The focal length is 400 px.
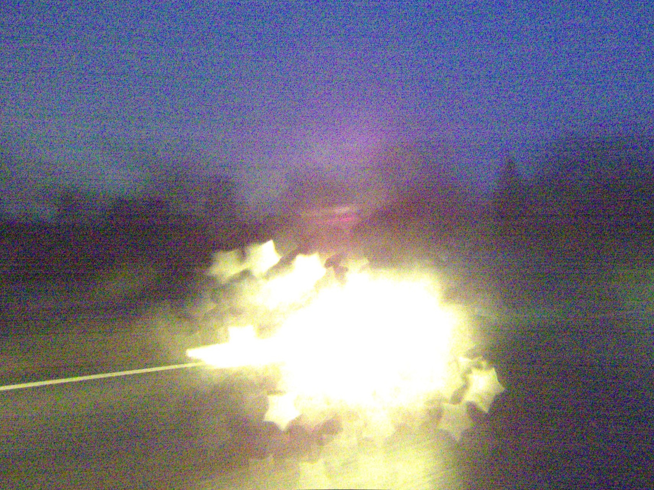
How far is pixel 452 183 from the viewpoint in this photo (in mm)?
16357

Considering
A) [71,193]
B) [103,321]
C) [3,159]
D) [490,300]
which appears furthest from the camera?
[3,159]

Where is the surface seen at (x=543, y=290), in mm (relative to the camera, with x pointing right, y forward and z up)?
(2689, 4876, -544)

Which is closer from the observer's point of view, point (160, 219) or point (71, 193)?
point (71, 193)

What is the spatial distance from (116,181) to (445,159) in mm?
11359

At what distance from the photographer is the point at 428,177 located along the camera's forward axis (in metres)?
15.4

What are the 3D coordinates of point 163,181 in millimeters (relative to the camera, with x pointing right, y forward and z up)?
(-4717, 11903, 1773)

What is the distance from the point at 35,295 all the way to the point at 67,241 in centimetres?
180

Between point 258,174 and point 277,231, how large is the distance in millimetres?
3542

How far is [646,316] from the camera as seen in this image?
8.98 metres

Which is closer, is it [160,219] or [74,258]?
[74,258]

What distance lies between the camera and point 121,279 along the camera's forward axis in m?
9.32

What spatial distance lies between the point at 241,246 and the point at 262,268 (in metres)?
1.37

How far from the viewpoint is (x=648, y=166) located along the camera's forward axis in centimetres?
2554

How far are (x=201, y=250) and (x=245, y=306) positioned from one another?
11.0 ft

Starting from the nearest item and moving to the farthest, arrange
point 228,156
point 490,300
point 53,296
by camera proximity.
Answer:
point 490,300
point 53,296
point 228,156

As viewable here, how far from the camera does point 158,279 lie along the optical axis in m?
9.52

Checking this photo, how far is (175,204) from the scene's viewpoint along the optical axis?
1143cm

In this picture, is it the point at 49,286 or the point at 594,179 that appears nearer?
the point at 49,286

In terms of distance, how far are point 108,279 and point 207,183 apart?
3761 millimetres

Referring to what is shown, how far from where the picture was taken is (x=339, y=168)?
16.4 m

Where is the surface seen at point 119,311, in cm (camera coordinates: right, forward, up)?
(-390, 776, -120)

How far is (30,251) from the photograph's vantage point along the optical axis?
9.20 metres
